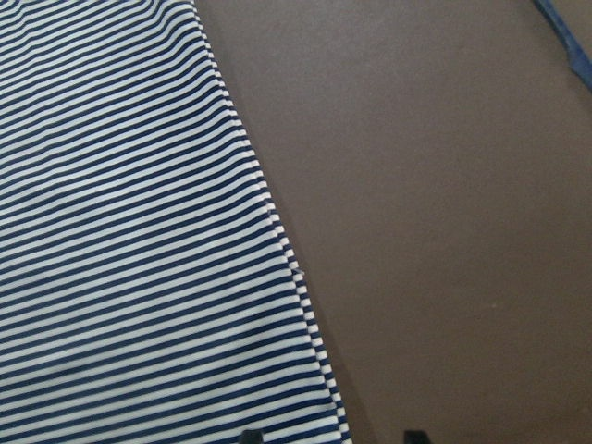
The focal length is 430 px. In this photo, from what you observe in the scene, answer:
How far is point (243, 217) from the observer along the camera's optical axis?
216 millimetres

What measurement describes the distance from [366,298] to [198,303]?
0.083 meters

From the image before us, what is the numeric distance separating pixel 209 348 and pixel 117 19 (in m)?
0.200

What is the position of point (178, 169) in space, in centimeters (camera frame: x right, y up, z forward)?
(-6.4, 2.7, 23.0)

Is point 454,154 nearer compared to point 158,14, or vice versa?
point 454,154

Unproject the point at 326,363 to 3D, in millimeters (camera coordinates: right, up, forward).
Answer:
(13, -65, 195)

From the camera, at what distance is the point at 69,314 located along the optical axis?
8.81 inches

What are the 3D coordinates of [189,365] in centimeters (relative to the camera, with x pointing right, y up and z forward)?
(-5.2, -7.1, 20.8)

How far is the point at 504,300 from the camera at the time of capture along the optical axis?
19.1 centimetres

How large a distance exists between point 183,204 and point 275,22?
0.373 ft

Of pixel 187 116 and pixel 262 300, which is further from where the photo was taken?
pixel 187 116

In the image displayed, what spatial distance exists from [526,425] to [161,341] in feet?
0.557

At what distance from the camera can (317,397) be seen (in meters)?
0.192

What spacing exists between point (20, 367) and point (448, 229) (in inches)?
8.97

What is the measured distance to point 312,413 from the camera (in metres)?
0.192

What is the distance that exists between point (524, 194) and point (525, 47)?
7.5cm

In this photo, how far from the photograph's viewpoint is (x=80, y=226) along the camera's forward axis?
9.16 inches

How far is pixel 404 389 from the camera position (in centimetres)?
19.1

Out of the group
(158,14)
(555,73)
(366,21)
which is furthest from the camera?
(158,14)

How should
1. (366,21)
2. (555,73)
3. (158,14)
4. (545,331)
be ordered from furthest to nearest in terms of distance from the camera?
(158,14) > (366,21) > (555,73) > (545,331)

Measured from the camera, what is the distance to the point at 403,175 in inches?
8.26

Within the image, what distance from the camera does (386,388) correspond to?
0.632ft

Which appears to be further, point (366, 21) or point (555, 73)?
point (366, 21)
